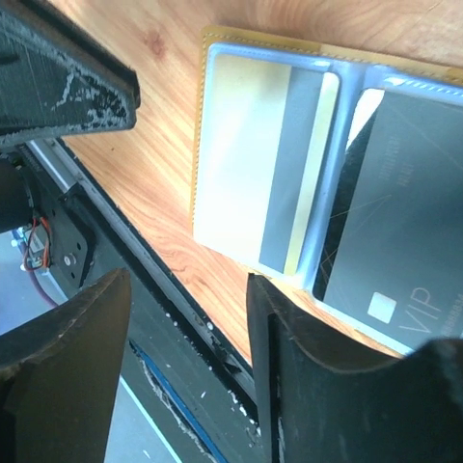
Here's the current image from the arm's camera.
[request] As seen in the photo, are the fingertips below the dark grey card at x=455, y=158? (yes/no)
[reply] Yes
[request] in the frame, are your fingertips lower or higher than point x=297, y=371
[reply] Higher
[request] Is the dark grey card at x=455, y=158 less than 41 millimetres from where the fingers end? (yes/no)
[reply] No
